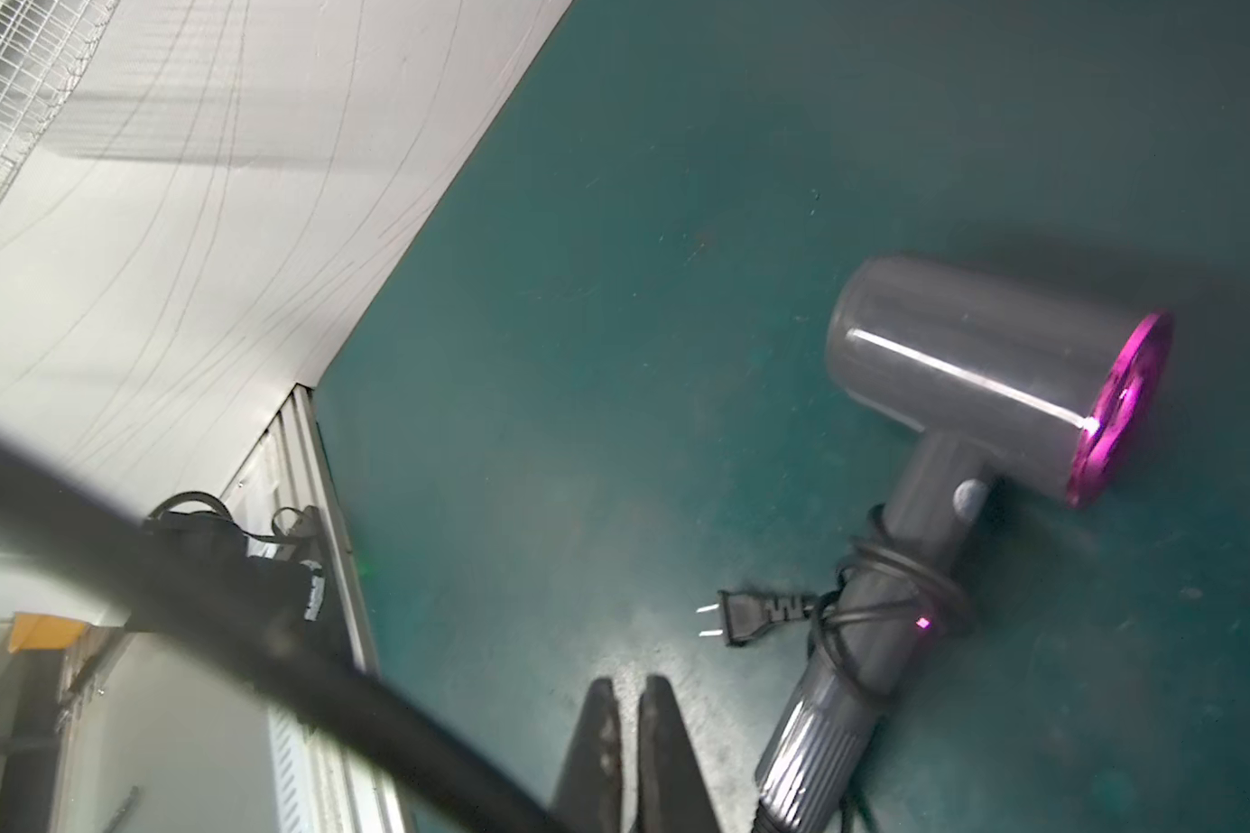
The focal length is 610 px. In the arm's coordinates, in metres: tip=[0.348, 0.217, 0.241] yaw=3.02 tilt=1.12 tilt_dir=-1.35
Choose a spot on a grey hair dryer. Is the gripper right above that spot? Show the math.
Grey hair dryer: pixel (1018, 374)
Going straight down, the gripper lands at: (939, 752)
Error right in the image ≈ 0.071 m
Error up in the image ≈ 0.115 m
Image right, in the arm's axes = (cos(yaw), sin(yaw)) = (cos(3.02), sin(3.02)) = (-0.993, 0.121)
Image up, in the arm's axes = (-sin(yaw), cos(yaw)) = (-0.121, -0.993)
Move = error right × image right + error up × image up = 0.071 × (-0.993, 0.121) + 0.115 × (-0.121, -0.993) = (-0.084, -0.106) m
New position = tip + move = (0.348, 0.217) + (-0.084, -0.106) = (0.264, 0.111) m
Length of the move = √((-0.084)² + (-0.106)²) = 0.135 m
Lined up (within 0.02 m)? 0.135 ≥ 0.02, so no
